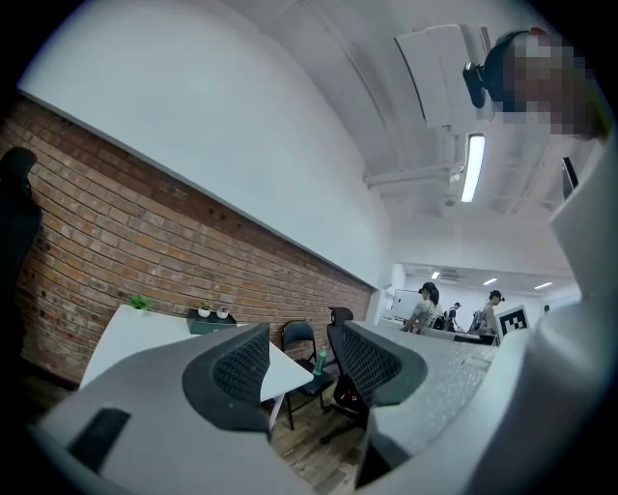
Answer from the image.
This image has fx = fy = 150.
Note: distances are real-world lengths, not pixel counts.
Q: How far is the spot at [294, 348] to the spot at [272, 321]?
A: approximately 0.49 m
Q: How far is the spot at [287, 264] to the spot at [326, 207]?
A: approximately 0.65 m
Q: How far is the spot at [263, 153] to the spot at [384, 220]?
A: approximately 2.80 m
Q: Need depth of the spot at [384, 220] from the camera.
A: approximately 2.89 m
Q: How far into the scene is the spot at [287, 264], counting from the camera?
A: approximately 1.22 m
